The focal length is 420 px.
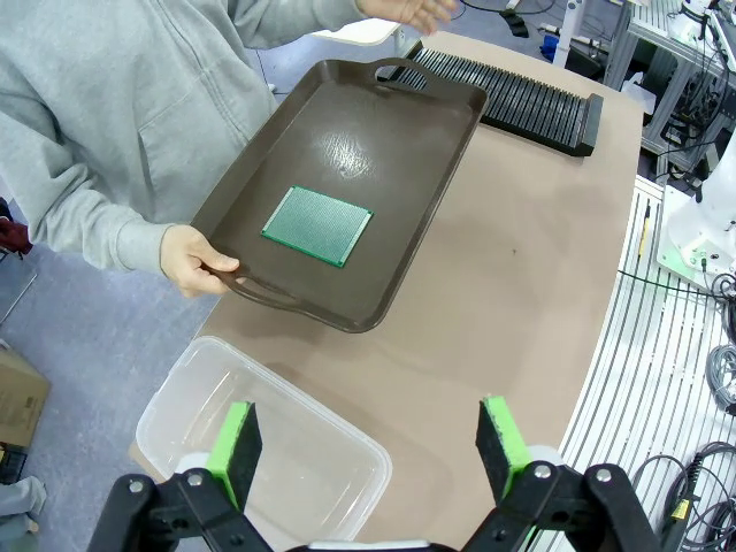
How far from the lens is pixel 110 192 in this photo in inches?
22.45

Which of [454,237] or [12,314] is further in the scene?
[12,314]

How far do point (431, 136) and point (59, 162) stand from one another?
0.54 m

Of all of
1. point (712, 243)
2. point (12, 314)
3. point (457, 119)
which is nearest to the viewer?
point (457, 119)

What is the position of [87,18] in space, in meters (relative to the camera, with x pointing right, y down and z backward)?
(-0.376, -0.353, -0.382)

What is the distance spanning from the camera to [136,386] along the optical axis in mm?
1495

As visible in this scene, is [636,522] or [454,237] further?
[454,237]

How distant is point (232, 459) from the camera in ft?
0.34

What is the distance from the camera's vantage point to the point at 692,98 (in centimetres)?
157.7

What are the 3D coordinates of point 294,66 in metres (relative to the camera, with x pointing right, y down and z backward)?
(-0.423, -1.247, -2.158)

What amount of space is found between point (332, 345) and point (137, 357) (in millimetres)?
1317

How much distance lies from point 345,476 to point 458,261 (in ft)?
1.24

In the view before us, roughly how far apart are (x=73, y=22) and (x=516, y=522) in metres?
0.65

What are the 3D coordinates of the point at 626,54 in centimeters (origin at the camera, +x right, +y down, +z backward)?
(112.1, -98.8, -136.3)

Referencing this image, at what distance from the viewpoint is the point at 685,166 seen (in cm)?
160.6

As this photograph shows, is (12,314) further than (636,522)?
Yes

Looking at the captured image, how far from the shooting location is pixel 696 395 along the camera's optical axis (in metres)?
0.65

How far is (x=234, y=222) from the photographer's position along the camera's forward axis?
0.58 m

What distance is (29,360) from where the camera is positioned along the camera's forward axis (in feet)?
5.17

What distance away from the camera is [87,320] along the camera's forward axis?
1.64 metres

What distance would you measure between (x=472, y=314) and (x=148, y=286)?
1541 millimetres

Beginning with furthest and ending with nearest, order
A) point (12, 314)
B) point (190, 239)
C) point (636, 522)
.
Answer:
point (12, 314) > point (190, 239) > point (636, 522)

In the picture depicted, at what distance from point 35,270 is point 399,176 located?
2.28m
